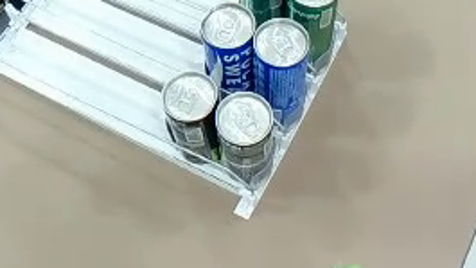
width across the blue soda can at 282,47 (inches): 2
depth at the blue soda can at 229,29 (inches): 23
